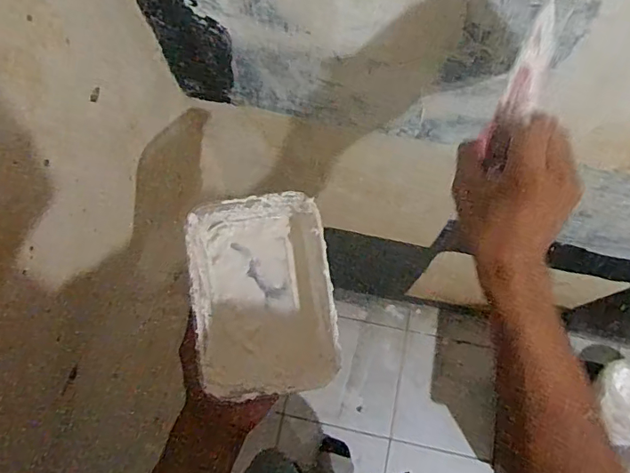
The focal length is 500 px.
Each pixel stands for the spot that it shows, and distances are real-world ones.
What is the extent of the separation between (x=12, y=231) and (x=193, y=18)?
27.1 centimetres

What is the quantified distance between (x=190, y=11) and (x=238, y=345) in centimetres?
32.5

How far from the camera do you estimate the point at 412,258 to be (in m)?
1.414

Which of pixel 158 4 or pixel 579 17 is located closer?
pixel 579 17

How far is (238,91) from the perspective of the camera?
0.605m

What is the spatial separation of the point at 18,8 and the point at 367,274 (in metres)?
1.195

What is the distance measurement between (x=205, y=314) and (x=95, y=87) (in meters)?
0.222

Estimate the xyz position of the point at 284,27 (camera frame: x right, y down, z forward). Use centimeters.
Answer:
(-2.9, -20.1, 47.5)

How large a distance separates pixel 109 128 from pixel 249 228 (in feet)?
0.550

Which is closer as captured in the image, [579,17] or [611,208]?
[579,17]

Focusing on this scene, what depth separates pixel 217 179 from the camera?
785 millimetres

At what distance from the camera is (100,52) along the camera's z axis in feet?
1.415

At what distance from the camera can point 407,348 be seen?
137.6cm

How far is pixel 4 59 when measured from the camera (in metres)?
0.326

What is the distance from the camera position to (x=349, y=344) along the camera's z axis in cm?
141.5

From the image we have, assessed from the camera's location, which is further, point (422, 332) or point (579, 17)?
point (422, 332)

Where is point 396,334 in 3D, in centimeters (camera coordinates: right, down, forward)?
(22.9, 27.7, 139.9)

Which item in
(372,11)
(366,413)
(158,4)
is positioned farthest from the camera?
(366,413)

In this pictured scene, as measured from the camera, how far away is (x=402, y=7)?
423 mm

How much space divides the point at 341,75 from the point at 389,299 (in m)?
0.982

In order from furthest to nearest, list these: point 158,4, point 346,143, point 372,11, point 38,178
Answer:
point 346,143, point 158,4, point 372,11, point 38,178

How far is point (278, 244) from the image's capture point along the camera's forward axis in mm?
470

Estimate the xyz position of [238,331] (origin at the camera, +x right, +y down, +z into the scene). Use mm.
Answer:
(-69, 85, 448)
